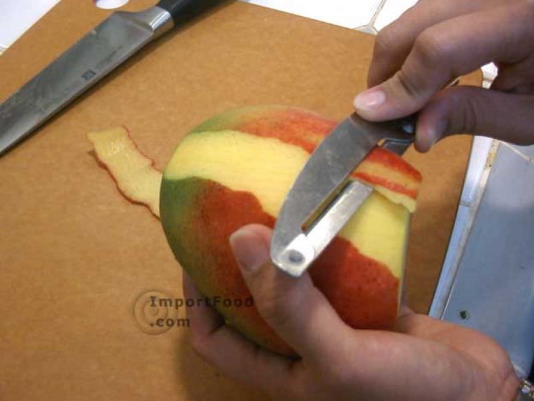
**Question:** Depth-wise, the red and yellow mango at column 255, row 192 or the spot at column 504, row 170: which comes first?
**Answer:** The red and yellow mango at column 255, row 192

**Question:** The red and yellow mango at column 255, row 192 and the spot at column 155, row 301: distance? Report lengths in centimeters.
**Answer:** Approximately 13.1 cm

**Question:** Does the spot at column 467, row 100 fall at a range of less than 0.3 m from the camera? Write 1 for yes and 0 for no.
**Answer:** 0

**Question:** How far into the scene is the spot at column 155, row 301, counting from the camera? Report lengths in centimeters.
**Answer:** Approximately 43.2 cm

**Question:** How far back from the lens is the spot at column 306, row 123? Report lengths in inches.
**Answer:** Approximately 13.9 in

